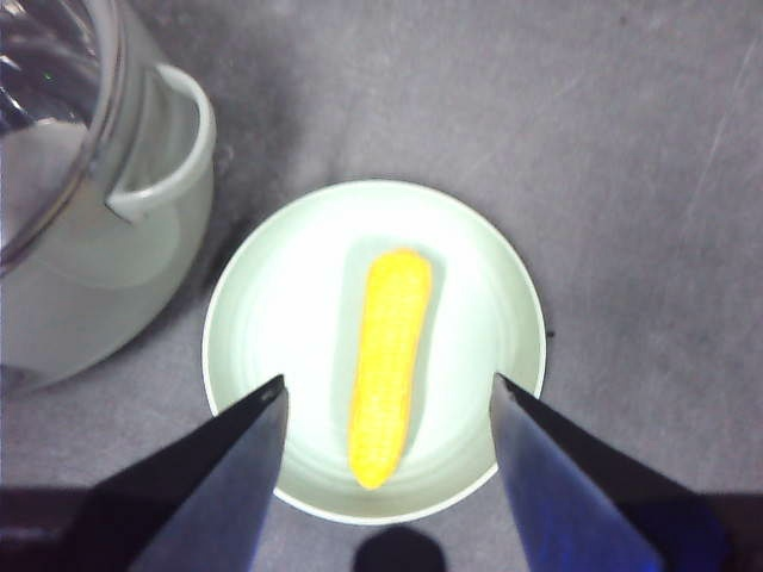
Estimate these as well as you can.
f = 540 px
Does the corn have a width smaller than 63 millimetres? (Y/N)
Y

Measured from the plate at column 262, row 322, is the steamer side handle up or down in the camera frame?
up

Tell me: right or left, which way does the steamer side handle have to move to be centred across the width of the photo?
right

